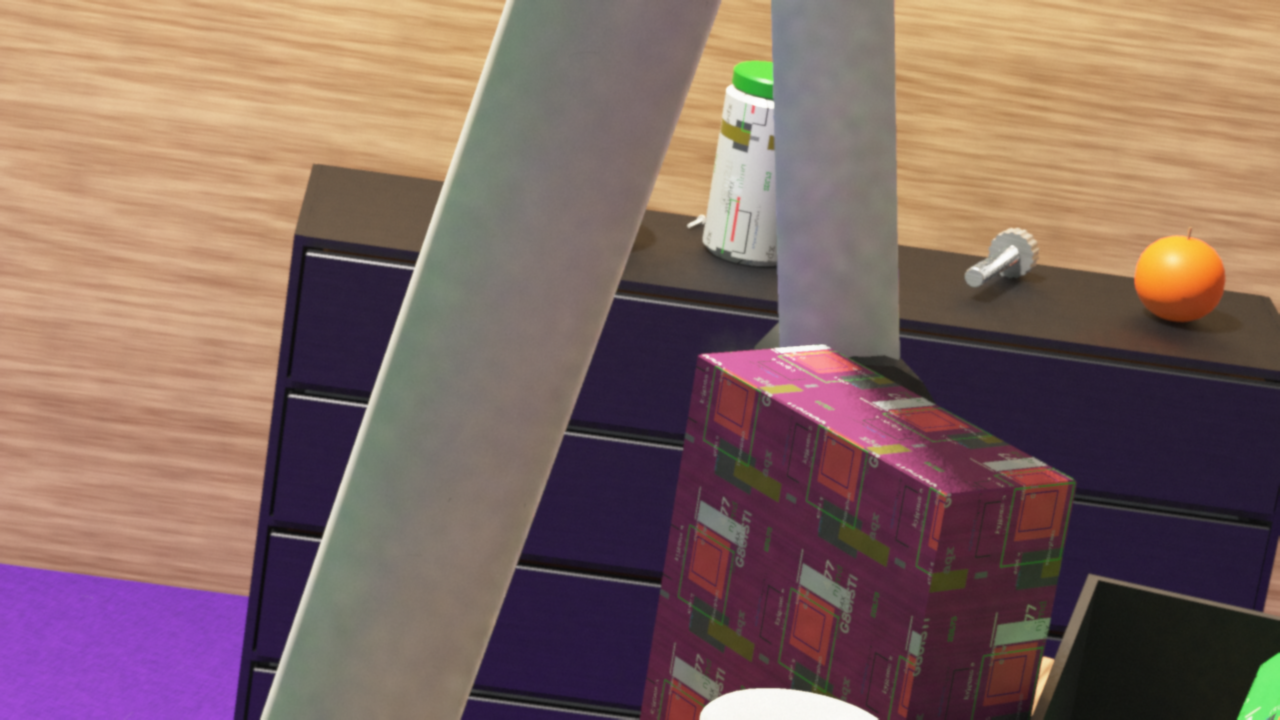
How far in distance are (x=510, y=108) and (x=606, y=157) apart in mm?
29

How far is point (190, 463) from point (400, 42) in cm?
46.5

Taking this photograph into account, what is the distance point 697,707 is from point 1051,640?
154.3 centimetres

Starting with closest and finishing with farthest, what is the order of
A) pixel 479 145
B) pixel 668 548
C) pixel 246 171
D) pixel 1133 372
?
1. pixel 479 145
2. pixel 668 548
3. pixel 1133 372
4. pixel 246 171

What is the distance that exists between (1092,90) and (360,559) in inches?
102.96

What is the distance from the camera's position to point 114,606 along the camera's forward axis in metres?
3.704

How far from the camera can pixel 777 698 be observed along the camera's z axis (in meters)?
1.343

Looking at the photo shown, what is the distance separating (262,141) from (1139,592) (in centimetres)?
216.3

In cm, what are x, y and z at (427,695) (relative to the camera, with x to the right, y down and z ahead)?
(-6.0, 9.5, 109.5)

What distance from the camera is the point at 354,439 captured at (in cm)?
297.7

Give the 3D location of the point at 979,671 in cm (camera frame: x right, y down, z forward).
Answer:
(12.6, 11.5, 143.4)

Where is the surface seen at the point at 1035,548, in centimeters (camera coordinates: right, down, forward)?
(14.6, 7.0, 142.9)

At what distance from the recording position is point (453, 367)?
41.55 inches

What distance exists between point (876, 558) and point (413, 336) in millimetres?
402

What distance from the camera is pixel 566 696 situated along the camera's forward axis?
3.045m

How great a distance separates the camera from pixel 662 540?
118.31 inches

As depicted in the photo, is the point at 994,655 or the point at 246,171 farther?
the point at 246,171

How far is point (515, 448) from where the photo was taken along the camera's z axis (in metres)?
1.066

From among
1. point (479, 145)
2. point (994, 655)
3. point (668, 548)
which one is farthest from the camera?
point (668, 548)

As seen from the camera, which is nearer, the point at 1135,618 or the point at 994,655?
the point at 994,655

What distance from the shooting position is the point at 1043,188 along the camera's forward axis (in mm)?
3658

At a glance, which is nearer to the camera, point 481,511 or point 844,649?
point 481,511

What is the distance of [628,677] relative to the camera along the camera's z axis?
3.040m
